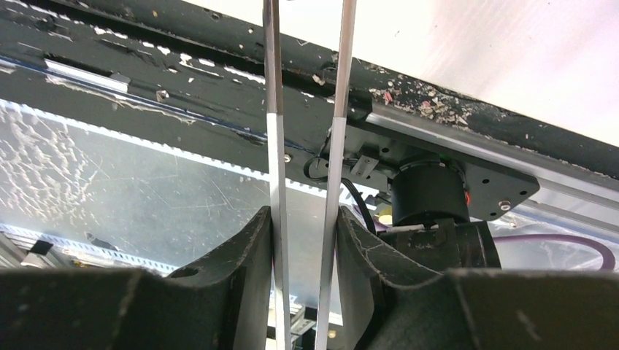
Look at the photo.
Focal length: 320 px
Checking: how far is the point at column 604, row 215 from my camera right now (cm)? 31.5 centimetres.
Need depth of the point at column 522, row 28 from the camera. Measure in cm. 19.6 centimetres.
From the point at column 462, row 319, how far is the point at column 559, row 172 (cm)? 32.8 centimetres.
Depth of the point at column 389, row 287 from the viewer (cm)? 5.1 centimetres.
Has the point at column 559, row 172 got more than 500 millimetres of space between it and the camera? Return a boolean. False
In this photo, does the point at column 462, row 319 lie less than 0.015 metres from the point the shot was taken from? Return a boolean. False
